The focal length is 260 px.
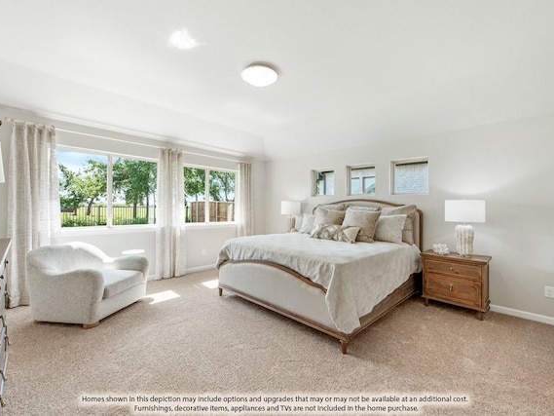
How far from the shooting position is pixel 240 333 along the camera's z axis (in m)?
2.55

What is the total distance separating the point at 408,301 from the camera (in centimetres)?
336

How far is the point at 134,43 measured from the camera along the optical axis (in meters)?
2.31

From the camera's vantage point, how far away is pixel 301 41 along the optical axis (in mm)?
2257

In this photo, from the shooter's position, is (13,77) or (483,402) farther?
(13,77)

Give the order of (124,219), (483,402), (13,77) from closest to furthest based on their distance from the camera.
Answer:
(483,402), (13,77), (124,219)

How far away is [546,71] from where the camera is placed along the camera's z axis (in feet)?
8.01

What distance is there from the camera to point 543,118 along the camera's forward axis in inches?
112

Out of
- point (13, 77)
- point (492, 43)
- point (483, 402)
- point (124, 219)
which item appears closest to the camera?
point (483, 402)

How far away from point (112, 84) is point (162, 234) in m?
2.33

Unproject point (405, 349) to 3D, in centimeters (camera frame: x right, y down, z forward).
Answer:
(112, 123, 226)

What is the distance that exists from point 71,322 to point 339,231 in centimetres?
320

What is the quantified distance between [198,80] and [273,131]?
2111 millimetres

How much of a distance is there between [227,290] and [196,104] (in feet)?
8.60

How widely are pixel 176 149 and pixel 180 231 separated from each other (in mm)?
1429

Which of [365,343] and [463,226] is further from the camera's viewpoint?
[463,226]

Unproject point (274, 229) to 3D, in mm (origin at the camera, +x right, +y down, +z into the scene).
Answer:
(-64, 490, 5971)

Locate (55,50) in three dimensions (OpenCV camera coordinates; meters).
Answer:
(-2.05, -1.45, 2.45)

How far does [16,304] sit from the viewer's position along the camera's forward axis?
10.4 feet

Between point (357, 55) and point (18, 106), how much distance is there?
3.92 meters

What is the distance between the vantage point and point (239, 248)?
11.0 ft

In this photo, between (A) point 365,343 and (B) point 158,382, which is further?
(A) point 365,343

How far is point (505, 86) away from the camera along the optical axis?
2.71 metres
